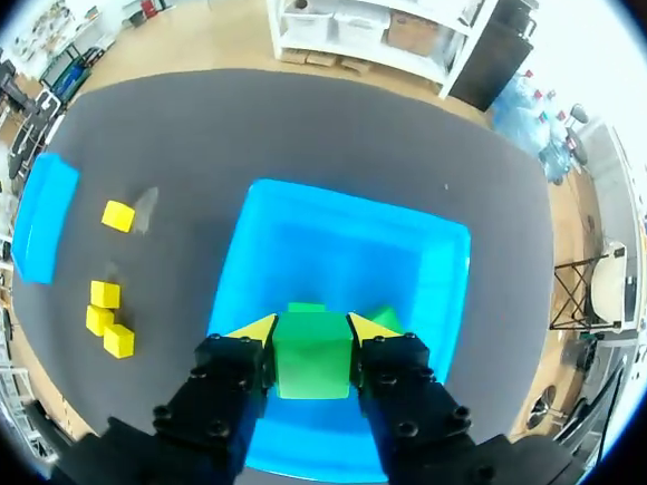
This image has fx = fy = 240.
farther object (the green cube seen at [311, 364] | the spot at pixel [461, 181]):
the spot at pixel [461, 181]
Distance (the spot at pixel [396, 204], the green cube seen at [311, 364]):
18.8 cm
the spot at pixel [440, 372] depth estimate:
14.1 cm
